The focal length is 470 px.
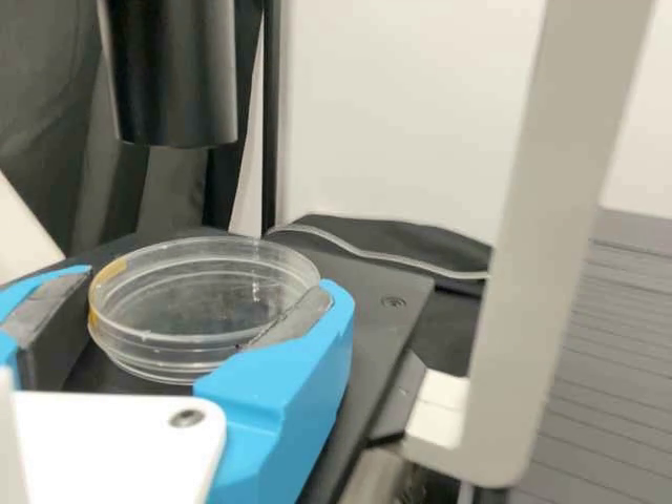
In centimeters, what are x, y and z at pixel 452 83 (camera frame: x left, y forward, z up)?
(-17.6, 71.8, 25.4)

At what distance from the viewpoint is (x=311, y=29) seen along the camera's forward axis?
0.78 m

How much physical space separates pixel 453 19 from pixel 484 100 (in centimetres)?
12.4

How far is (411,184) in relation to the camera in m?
0.79

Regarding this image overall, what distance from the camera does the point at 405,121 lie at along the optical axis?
76.5cm

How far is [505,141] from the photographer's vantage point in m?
0.72

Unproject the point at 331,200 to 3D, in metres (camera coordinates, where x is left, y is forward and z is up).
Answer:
(0.008, 0.864, 0.094)

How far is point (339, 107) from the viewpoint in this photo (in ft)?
2.63

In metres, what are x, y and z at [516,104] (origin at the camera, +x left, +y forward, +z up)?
(-0.263, 0.693, 0.214)

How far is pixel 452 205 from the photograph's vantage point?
0.78m

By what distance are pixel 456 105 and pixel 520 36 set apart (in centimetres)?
12.3

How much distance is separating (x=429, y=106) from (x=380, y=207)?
0.19m

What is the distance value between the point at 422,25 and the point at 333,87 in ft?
0.56

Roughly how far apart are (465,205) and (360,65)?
28.3cm

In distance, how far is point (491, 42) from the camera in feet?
2.23

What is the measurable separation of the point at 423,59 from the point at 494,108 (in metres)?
0.13

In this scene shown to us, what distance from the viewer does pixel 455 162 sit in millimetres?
755

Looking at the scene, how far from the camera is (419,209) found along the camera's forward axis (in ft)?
2.64
